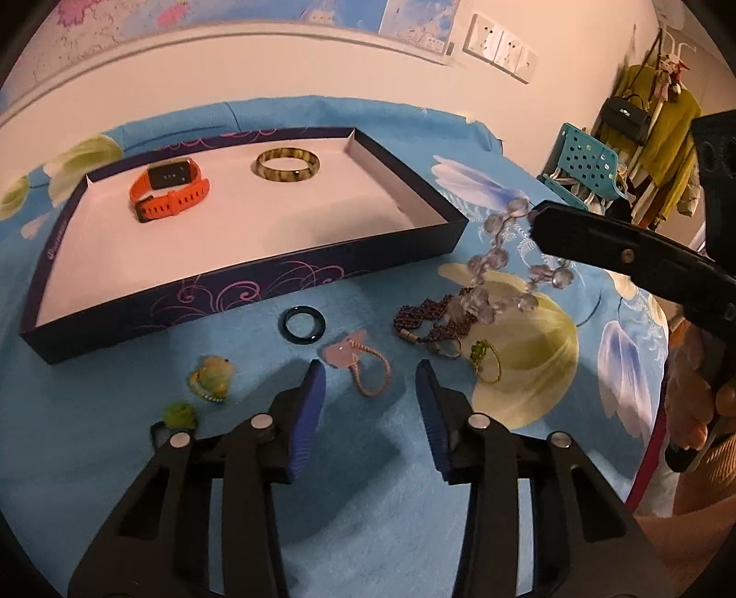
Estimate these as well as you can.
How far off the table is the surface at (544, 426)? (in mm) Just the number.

0

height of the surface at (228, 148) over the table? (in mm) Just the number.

15

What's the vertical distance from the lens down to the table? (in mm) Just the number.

123

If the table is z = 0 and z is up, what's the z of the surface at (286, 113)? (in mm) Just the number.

23

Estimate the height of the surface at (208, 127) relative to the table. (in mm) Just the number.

17

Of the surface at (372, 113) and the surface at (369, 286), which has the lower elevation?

surface at (369, 286)

